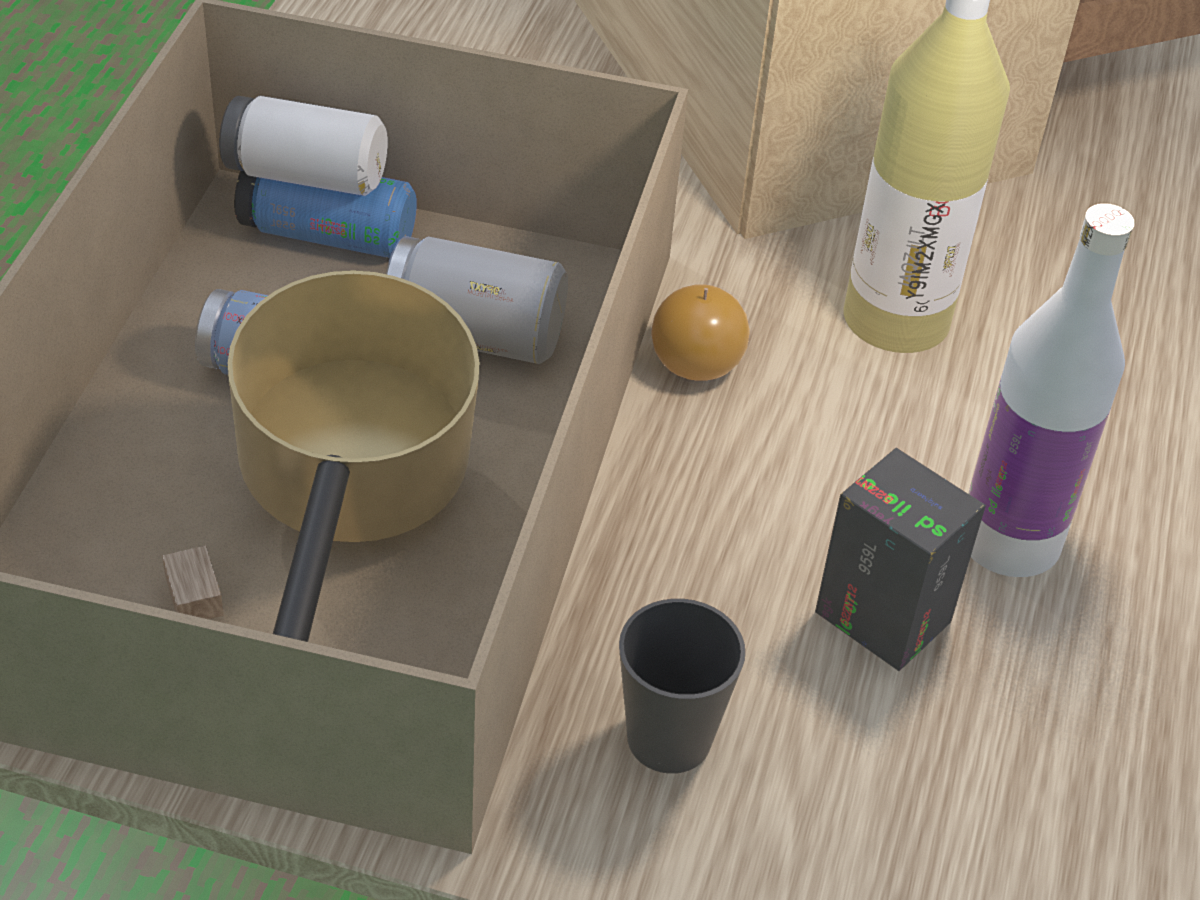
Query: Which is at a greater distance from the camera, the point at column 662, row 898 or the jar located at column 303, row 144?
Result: jar located at column 303, row 144
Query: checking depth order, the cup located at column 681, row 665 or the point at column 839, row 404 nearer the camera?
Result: cup located at column 681, row 665
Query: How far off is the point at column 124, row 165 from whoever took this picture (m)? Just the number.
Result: 1.48
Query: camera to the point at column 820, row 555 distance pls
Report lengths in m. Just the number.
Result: 1.43
